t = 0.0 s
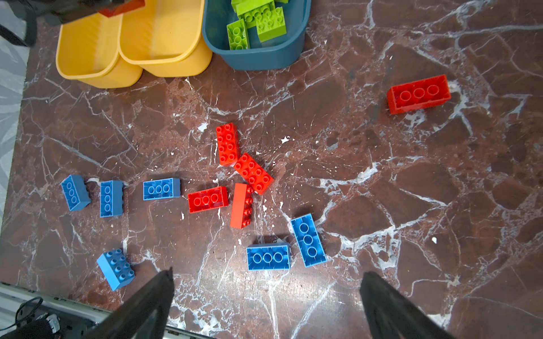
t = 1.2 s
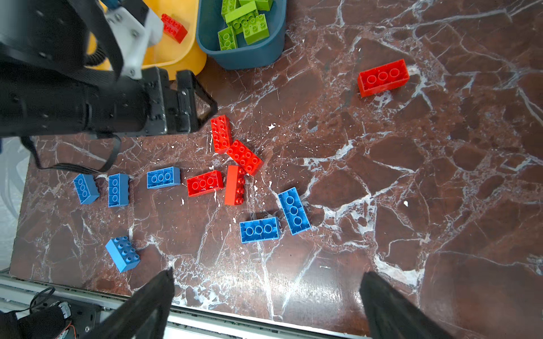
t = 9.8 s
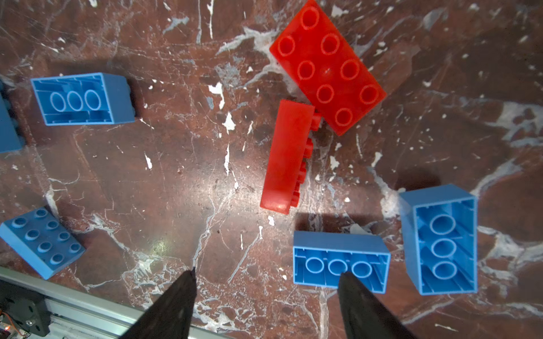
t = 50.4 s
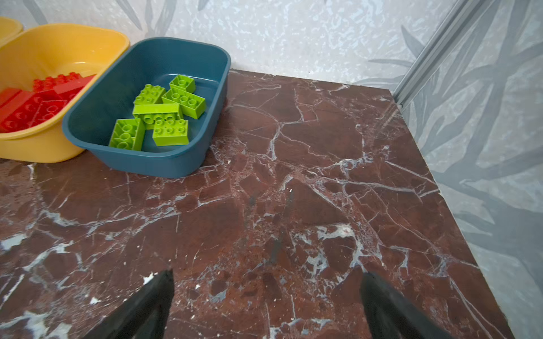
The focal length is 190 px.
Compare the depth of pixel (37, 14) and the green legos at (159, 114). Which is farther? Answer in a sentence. Of the two, pixel (37, 14) and the green legos at (159, 114), the farther is pixel (37, 14).
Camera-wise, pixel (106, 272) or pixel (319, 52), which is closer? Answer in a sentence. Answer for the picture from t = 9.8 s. When pixel (106, 272) and pixel (319, 52) are compared by distance to the camera, the closer is pixel (319, 52).
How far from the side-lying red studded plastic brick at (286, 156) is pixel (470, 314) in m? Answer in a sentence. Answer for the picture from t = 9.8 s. From pixel (470, 314) to the side-lying red studded plastic brick at (286, 156) it is 0.195 m.
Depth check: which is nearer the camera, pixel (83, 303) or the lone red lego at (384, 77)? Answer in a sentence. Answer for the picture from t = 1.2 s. From the camera's viewpoint, the closer of pixel (83, 303) and the lone red lego at (384, 77) is the lone red lego at (384, 77).
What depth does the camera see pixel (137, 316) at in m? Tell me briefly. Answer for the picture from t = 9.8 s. The camera is separated from pixel (137, 316) by 0.239 m.
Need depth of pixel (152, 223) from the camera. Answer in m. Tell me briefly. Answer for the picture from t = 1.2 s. Looking through the camera, pixel (152, 223) is about 0.398 m away.
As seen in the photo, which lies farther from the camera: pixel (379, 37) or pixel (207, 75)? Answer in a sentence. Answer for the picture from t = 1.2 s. Of pixel (379, 37) and pixel (207, 75), the more distant from the viewpoint is pixel (207, 75).
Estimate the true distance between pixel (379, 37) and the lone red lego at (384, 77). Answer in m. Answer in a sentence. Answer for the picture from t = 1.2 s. A straight line from pixel (379, 37) to the lone red lego at (384, 77) would be 0.079 m long.
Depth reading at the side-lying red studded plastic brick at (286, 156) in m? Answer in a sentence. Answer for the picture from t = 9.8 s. The picture puts the side-lying red studded plastic brick at (286, 156) at a depth of 0.112 m.
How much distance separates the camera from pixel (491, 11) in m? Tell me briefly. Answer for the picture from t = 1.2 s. The distance from the camera to pixel (491, 11) is 0.287 m.
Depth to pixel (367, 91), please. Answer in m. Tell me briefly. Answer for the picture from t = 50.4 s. The depth at pixel (367, 91) is 0.435 m.
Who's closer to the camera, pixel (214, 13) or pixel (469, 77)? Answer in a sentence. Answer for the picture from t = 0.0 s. Between pixel (214, 13) and pixel (469, 77), the one that comes first in depth is pixel (469, 77).
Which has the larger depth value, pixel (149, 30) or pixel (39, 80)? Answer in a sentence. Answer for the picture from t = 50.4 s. Of pixel (149, 30) and pixel (39, 80), the more remote from the camera is pixel (149, 30).
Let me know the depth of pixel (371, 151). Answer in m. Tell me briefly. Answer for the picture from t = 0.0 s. Pixel (371, 151) has a depth from the camera of 0.283 m.
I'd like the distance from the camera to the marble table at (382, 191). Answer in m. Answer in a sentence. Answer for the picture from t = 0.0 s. Measured from the camera, the marble table at (382, 191) is 0.275 m away.
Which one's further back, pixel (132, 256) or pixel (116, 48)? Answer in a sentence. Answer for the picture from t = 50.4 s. From the camera's viewpoint, the farther of pixel (132, 256) and pixel (116, 48) is pixel (116, 48).
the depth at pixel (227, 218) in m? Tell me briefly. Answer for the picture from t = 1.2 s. The camera sees pixel (227, 218) at a depth of 0.355 m.
